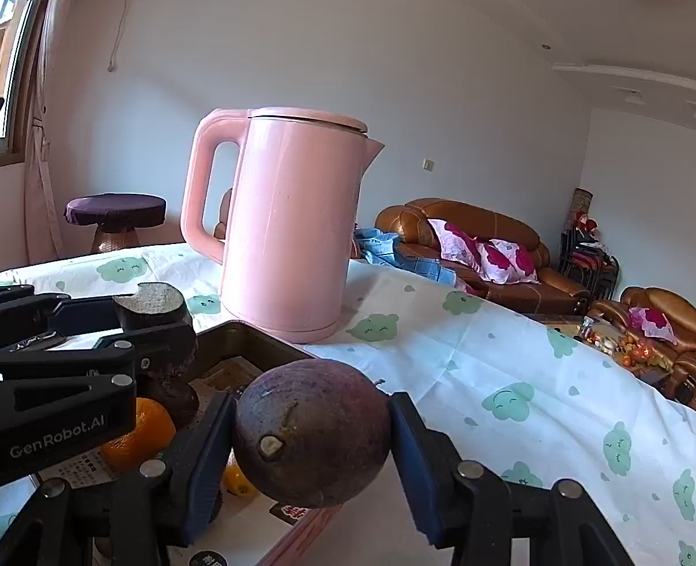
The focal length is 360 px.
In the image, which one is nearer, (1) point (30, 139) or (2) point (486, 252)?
(1) point (30, 139)

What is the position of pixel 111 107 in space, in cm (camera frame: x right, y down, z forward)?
(-148.2, -118.4, 170.8)

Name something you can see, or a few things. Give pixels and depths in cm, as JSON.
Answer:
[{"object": "round purple turnip", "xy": [310, 433], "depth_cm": 8.6}]

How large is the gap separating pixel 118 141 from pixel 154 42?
72.2 cm

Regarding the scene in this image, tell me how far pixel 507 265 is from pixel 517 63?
2.187m

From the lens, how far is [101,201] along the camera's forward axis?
1598 millimetres

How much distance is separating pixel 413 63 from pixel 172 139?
6.380 feet

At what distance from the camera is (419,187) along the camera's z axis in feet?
9.433

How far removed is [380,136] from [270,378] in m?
2.762

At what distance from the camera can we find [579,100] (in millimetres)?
3330

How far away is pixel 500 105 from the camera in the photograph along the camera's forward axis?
2927 mm

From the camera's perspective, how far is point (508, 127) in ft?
9.980

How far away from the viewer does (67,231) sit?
5.811ft

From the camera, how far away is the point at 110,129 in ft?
5.783

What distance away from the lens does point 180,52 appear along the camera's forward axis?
5.828 feet

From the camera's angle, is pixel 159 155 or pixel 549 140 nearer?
pixel 159 155

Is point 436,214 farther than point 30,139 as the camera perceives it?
Yes

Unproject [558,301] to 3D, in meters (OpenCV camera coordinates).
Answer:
(1.813, 0.124, 2.652)
